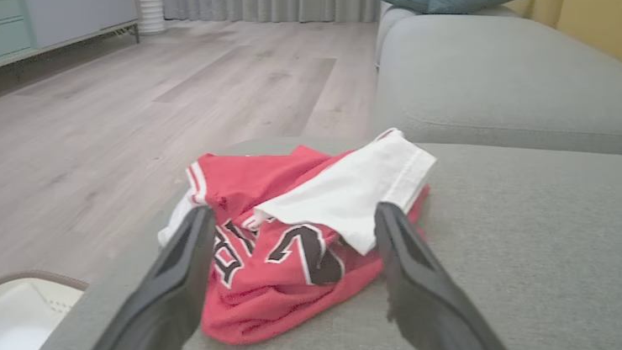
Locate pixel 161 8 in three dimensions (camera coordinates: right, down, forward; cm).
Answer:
(-118.9, -132.9, 323.3)

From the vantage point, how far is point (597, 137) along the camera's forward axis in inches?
25.53

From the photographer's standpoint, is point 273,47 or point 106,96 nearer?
point 106,96

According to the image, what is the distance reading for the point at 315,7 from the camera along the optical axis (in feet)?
12.15

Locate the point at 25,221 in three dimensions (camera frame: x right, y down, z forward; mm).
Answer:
(-740, 121, 1021)

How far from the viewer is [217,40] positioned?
9.819ft

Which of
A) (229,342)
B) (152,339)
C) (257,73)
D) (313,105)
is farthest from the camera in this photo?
(257,73)

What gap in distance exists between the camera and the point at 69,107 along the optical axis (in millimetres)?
1748

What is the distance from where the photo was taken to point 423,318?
77 mm

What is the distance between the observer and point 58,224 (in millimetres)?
1016

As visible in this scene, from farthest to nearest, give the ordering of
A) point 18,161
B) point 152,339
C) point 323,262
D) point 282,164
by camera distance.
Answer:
point 18,161, point 282,164, point 323,262, point 152,339

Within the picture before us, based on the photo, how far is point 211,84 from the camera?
203.4 centimetres

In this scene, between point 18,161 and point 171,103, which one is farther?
point 171,103

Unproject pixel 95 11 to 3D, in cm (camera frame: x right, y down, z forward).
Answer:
(-132.8, -101.2, 246.7)

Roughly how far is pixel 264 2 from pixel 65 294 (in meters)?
3.59

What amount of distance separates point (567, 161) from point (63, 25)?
2556mm

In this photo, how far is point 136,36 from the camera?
9.734 feet

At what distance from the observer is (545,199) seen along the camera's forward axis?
385mm

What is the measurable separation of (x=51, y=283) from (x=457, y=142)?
0.68m

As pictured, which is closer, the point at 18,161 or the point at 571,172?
the point at 571,172

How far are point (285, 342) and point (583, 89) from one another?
73.5 centimetres

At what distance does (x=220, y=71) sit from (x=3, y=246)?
4.952ft

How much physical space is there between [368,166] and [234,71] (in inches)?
81.16
